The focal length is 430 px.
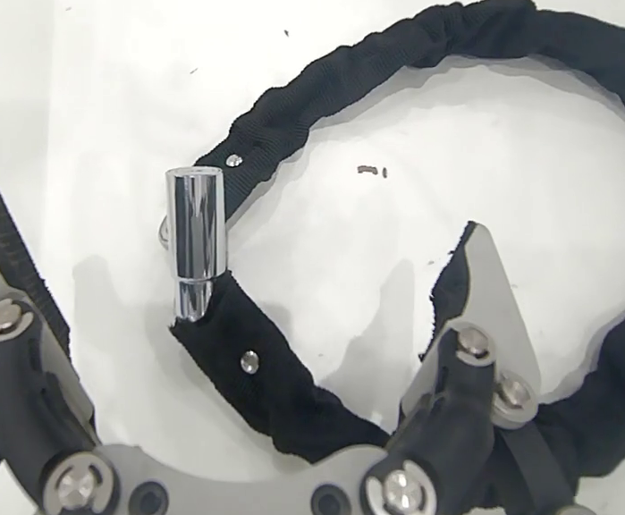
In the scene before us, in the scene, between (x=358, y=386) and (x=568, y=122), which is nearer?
(x=358, y=386)

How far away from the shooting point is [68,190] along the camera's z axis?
16.6 centimetres

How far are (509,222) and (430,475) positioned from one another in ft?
0.428

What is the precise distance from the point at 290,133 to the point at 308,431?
107 millimetres

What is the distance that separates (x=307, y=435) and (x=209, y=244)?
68 millimetres

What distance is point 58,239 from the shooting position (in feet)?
0.528

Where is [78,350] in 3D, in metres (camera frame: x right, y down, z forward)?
(-0.087, 0.036, 0.153)

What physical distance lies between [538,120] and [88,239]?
195 millimetres

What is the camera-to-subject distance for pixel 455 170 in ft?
0.593

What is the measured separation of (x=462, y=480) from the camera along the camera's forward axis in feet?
0.245

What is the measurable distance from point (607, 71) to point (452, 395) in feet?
0.548

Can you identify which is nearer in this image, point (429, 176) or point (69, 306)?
point (69, 306)

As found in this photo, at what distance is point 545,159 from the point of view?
0.185 meters

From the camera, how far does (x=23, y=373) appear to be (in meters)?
0.072

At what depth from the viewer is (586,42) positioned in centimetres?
17.5

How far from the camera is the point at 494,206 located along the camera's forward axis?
17.9 cm

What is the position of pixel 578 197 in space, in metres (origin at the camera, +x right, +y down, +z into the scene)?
(0.105, -0.024, 0.182)

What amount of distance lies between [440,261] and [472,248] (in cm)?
5.8

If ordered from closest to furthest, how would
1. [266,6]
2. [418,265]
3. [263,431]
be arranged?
[263,431] → [418,265] → [266,6]

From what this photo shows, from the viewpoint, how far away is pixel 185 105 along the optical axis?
0.584 feet

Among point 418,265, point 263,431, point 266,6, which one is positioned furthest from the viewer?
point 266,6

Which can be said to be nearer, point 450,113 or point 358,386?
point 358,386

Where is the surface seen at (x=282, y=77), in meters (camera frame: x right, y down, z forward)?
(-0.013, -0.080, 0.184)
